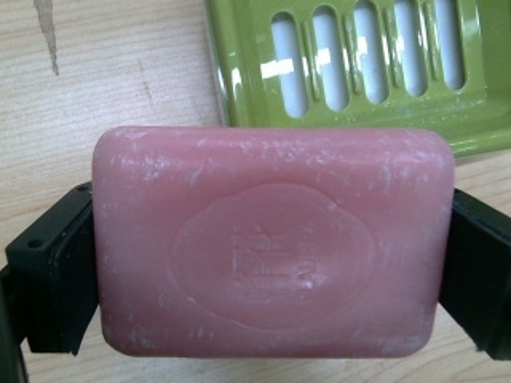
- the green soap dish distance from viewpoint: 0.147 m
- the pink soap bar width: 0.050 m
- the pink soap bar max extent: 0.076 m
- the pink soap bar distance to camera: 0.071 m
